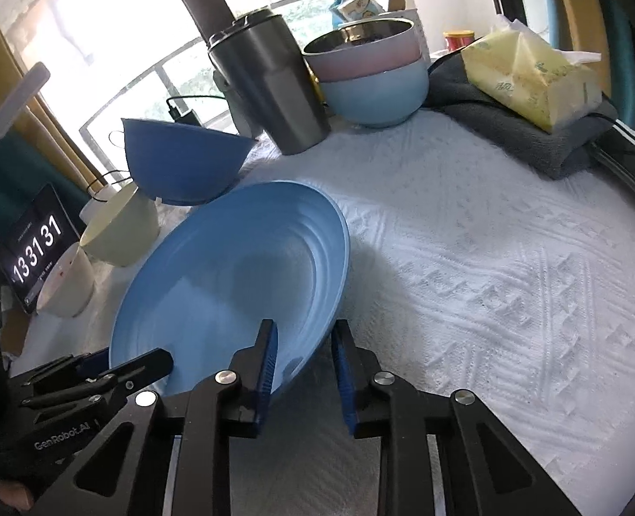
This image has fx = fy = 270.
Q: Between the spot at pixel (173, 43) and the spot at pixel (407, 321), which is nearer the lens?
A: spot at pixel (407, 321)
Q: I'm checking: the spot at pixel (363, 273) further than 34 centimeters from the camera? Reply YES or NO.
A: NO.
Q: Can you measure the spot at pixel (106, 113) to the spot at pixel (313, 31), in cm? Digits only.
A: 163.8
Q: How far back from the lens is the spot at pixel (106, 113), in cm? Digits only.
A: 128.3
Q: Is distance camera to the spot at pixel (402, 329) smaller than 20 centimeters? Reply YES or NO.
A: YES.
